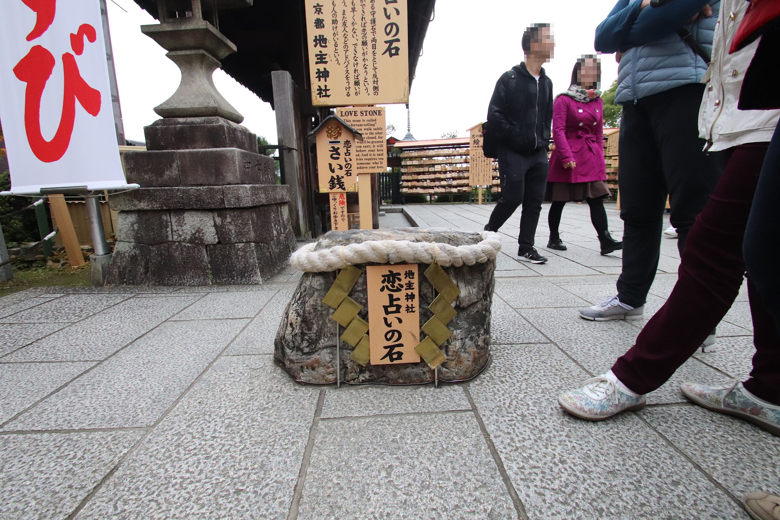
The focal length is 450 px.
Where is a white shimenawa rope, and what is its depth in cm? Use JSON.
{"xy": [394, 253], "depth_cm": 139.6}
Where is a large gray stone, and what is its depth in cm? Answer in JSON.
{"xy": [319, 329], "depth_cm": 152.7}
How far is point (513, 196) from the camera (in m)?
3.20
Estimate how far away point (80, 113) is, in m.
2.56
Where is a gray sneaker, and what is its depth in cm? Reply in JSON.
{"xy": [611, 311], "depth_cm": 205.5}
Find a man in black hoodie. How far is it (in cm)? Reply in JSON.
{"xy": [522, 138], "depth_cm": 304.6}
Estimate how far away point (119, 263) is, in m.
2.96
